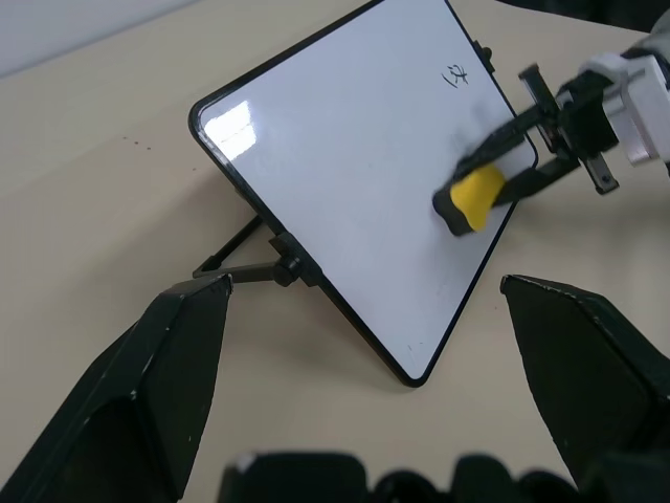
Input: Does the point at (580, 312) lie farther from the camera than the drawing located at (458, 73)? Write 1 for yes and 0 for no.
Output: 0
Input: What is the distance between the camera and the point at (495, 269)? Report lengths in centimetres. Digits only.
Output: 28.6
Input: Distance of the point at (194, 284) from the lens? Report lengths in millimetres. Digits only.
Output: 87
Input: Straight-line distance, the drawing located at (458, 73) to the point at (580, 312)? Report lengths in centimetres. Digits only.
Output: 27.7
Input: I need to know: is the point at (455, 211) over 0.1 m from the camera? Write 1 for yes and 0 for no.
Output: 1
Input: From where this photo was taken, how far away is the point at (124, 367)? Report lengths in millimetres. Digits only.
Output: 61
